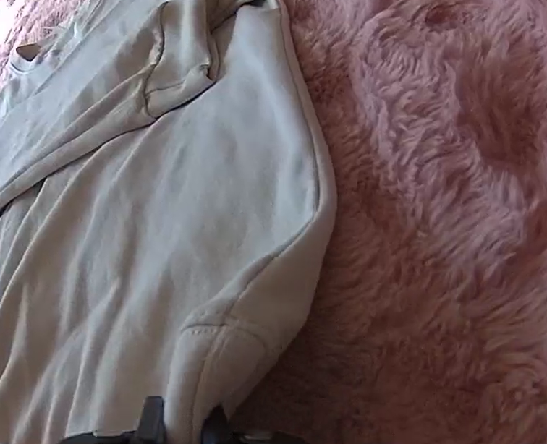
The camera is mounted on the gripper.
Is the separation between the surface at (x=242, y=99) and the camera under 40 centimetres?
yes
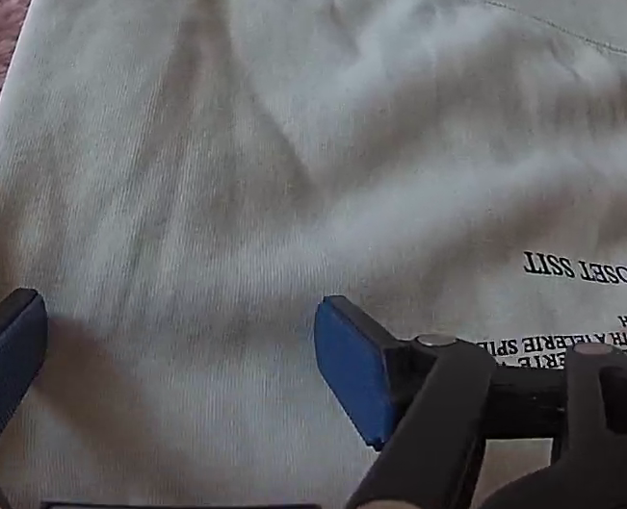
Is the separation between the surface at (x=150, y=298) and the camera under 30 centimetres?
yes
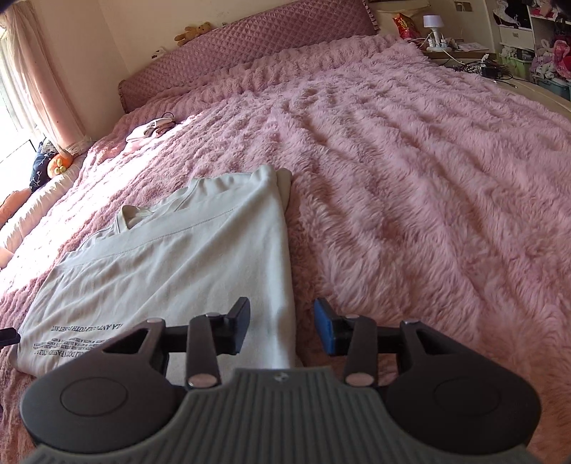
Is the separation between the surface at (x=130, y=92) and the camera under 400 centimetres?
yes
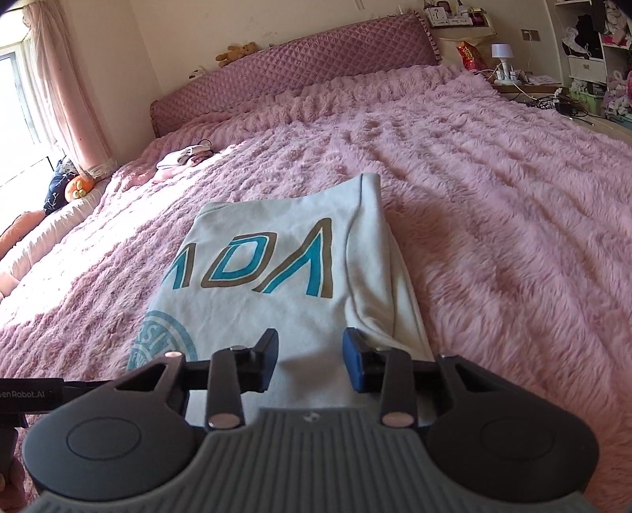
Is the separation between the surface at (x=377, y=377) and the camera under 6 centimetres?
no
